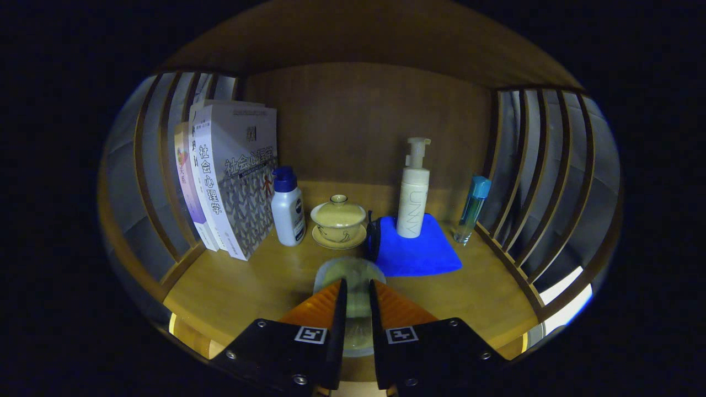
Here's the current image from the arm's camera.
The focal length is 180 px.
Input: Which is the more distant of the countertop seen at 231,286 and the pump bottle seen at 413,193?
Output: pump bottle
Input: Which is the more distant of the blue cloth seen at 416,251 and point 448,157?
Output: point 448,157
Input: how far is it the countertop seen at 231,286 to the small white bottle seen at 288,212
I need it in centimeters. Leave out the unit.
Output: 15.1
